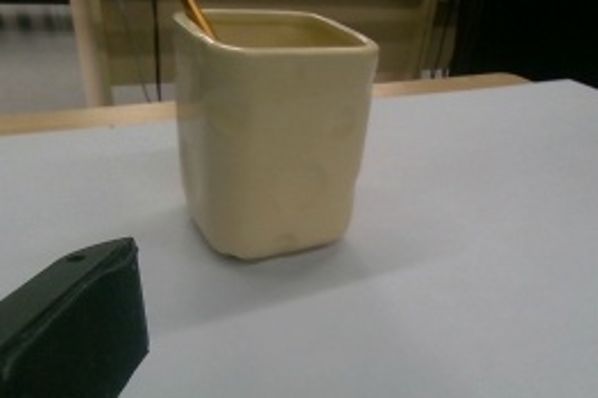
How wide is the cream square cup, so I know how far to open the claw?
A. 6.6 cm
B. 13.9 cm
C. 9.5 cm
C
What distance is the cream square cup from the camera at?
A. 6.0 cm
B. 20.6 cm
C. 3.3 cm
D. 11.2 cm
B
